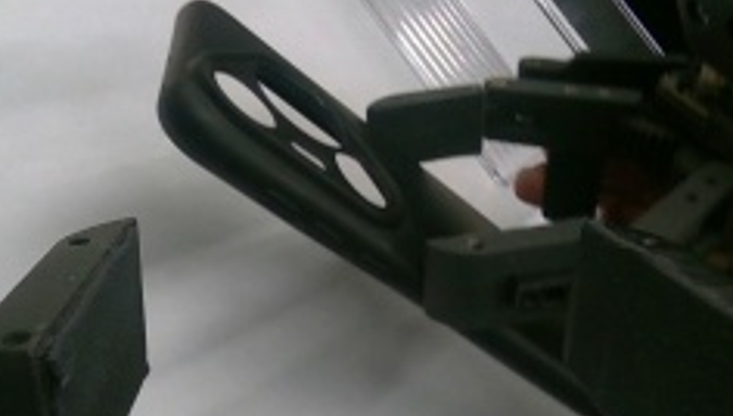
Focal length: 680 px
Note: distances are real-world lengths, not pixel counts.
Euclidean distance point (271, 82) to point (728, 119):
12.6 centimeters
distance camera to point (728, 119):
20.0 centimeters
distance from camera to point (271, 82):
18.5 centimeters
farther from lens, point (706, 35) or point (656, 377):
point (706, 35)
